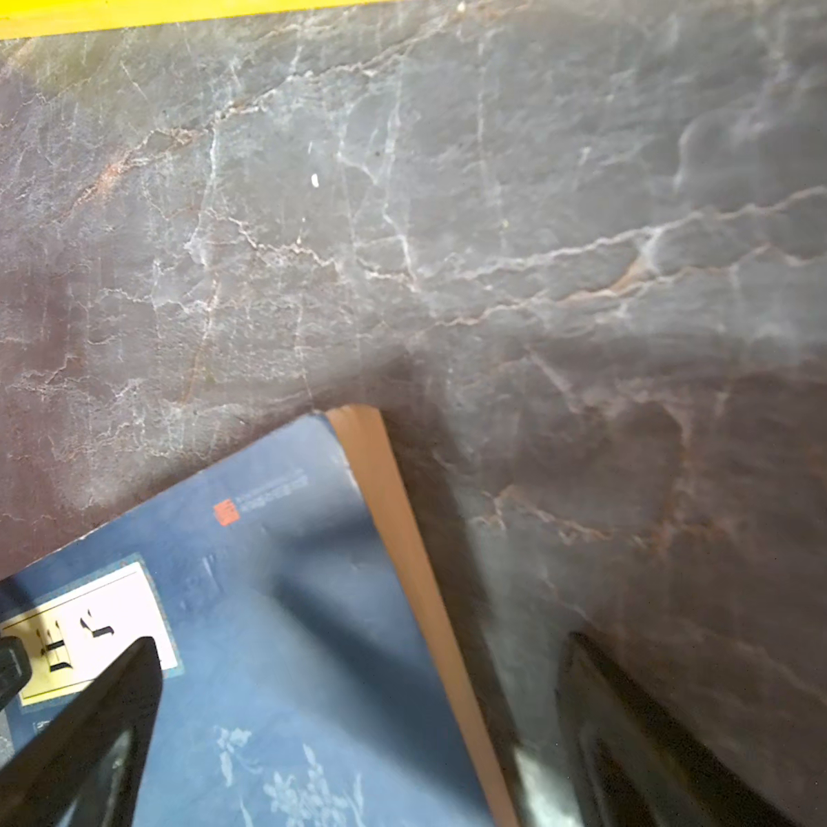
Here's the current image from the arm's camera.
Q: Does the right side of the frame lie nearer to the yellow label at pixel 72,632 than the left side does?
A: no
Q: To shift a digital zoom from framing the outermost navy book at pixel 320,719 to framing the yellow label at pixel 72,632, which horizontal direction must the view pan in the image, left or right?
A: left
